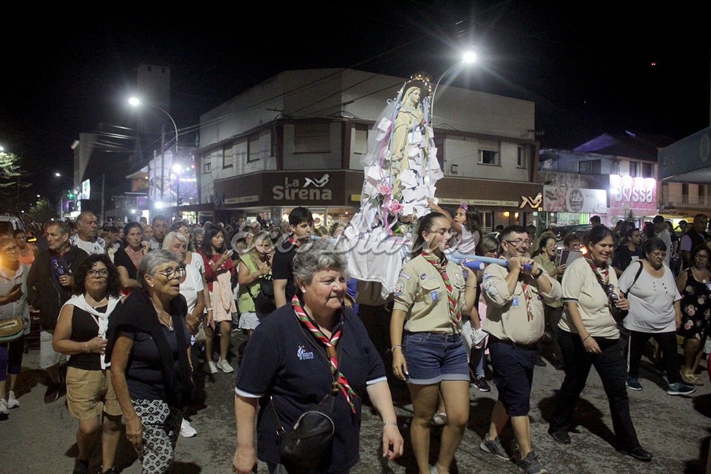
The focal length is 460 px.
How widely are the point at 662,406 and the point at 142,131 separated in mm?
61222

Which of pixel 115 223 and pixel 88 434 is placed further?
pixel 115 223

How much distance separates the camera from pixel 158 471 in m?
3.12

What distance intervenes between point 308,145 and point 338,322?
66.7ft

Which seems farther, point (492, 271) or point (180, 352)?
point (492, 271)

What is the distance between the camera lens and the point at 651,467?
4027 millimetres

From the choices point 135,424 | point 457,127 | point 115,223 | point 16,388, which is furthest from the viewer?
point 457,127

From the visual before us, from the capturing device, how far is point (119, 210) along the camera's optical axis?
4897 centimetres

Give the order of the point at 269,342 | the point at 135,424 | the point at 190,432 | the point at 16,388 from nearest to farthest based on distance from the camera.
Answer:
the point at 269,342 → the point at 135,424 → the point at 190,432 → the point at 16,388

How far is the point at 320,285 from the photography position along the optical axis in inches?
94.5

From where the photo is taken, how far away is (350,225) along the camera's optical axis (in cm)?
530

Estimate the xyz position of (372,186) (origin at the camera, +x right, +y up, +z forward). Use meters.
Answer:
(0.19, 0.57, 5.20)

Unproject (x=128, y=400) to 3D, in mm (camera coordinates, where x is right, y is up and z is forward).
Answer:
(-1465, -1055, 2992)

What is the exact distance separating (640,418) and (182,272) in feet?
16.5

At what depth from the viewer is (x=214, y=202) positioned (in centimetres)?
2714

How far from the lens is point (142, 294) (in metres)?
3.18

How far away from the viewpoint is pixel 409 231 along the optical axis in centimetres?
491

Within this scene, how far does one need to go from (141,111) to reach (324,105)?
143 feet

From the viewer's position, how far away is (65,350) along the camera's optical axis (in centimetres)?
371

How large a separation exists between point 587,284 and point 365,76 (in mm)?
19957

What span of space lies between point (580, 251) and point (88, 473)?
5070 millimetres

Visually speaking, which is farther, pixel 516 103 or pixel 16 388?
pixel 516 103

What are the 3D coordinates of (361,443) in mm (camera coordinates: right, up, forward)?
(56, -1950, 4375)
